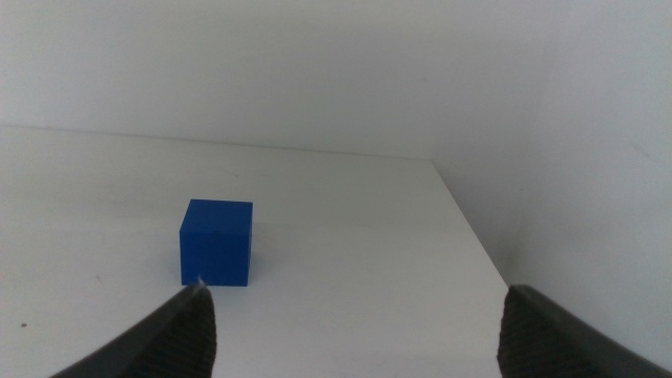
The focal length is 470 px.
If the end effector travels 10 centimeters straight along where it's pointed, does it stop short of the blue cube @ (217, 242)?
Yes
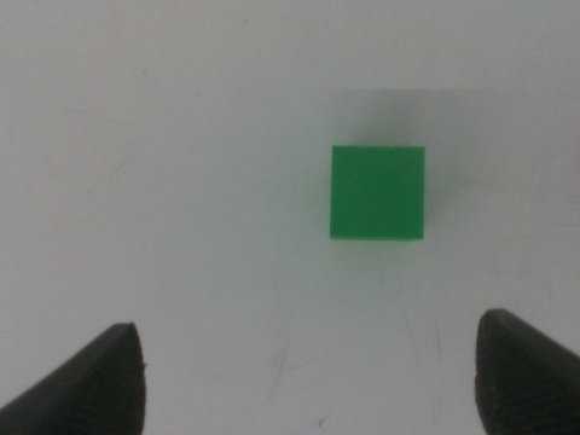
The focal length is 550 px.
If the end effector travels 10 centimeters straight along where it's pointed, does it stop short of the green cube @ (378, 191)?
Yes
